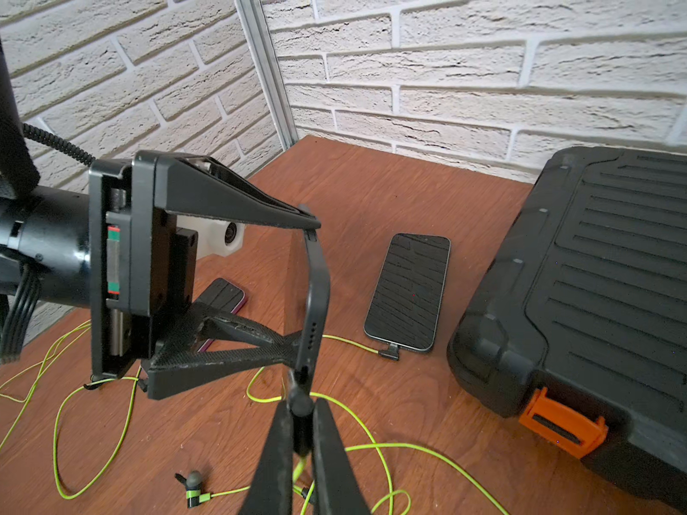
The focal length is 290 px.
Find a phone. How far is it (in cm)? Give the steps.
Location: (402, 313)
Opposite edges: (375, 289), (440, 302)
Apparent span = sqrt((440 - 375)**2 + (302 - 289)**2) = 66 px
Physical span ~ 6.9 cm
Depth = focal length * physical span / apparent span = 290 * 6.9 / 66 = 30.3 cm
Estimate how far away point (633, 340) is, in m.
0.174
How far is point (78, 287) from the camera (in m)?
0.128
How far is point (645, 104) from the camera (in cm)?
27.6
